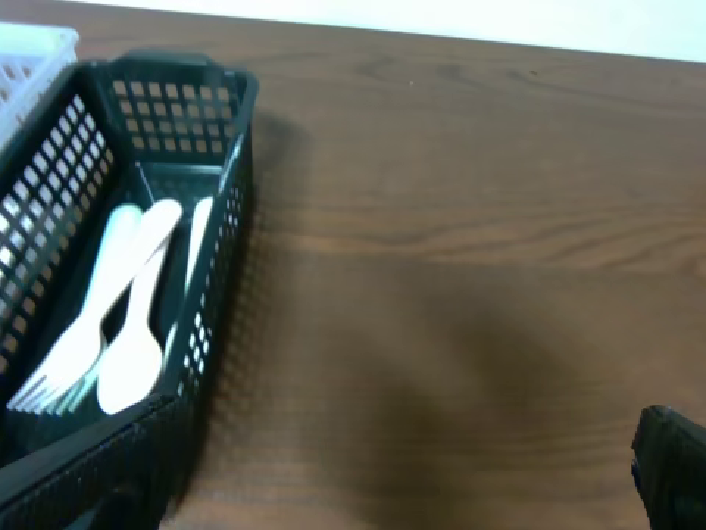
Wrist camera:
Along the line the hand is pointing, how far ahead of the fingertips does the white utensil @ (77, 348) lie in metres? Reply in plain English. Something like 0.153 meters.
After a 0.7 meters push forward along its pointing axis, is the end effector still shy of the black basket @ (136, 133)? nope
What translation, sideways and vertical only, points the jaws at the black basket in metres? Reply in plain English. Shift it 0.208 meters to the left and 0.011 meters up.
